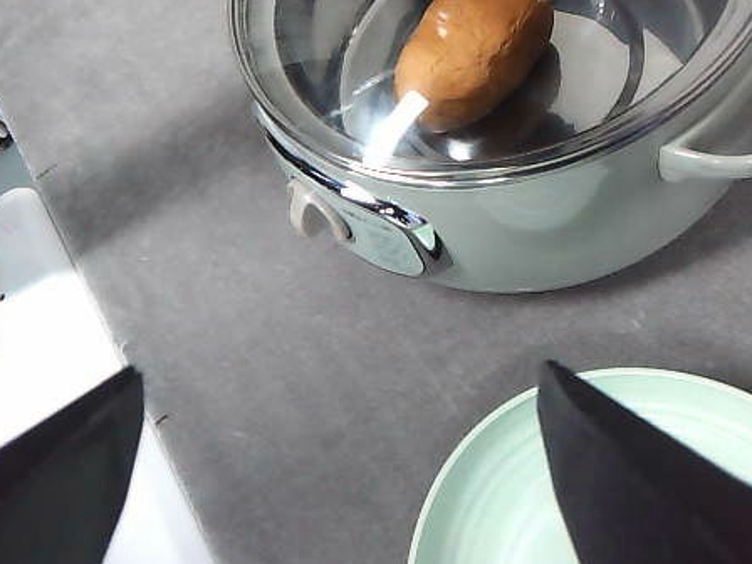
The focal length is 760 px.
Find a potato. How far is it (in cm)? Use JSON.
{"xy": [480, 37], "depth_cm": 35.9}
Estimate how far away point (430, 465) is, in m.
0.379
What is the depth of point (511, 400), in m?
0.353
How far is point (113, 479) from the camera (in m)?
0.109
